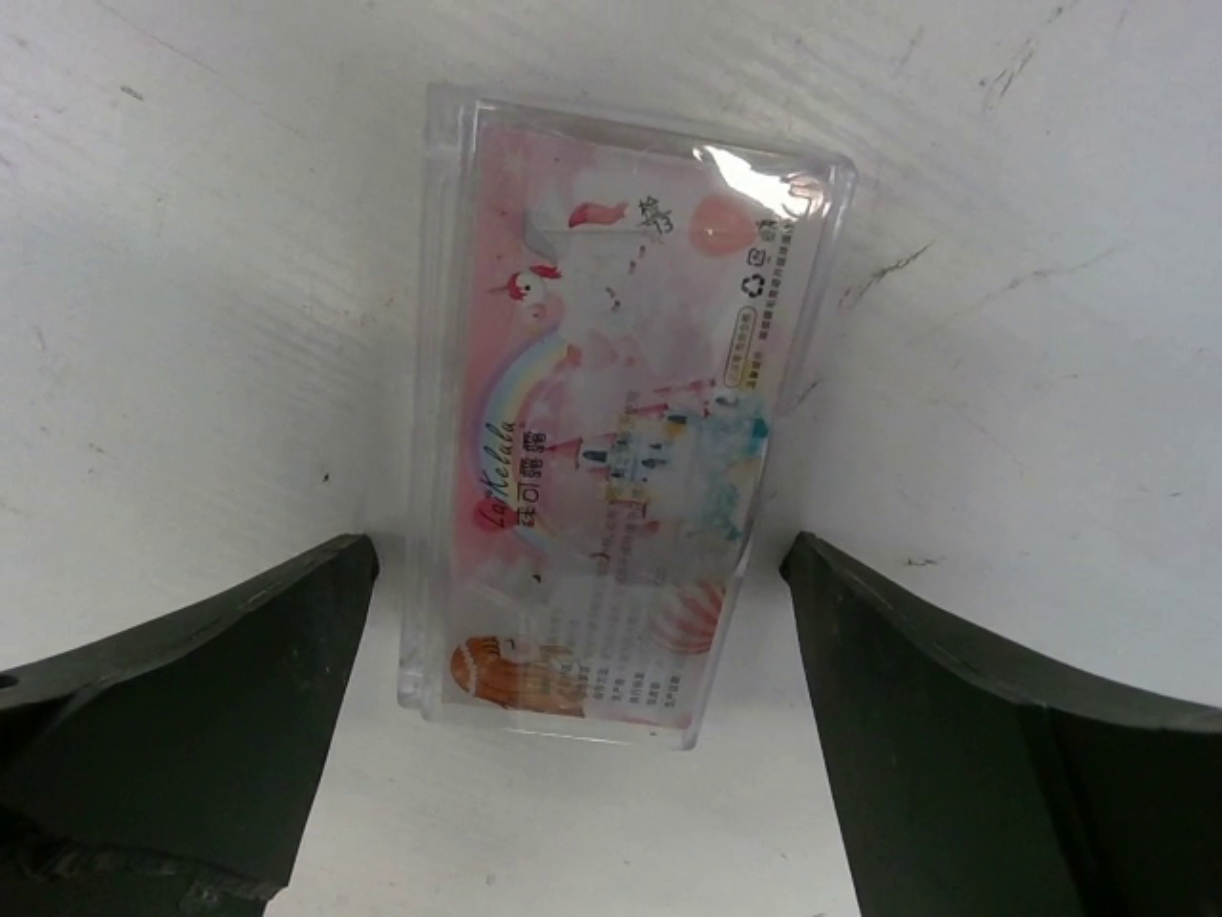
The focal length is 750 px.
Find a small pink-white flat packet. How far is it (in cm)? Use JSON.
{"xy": [611, 449], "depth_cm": 12.6}
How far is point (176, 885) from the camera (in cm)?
8.4
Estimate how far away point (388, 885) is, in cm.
19.6
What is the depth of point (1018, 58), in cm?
11.0
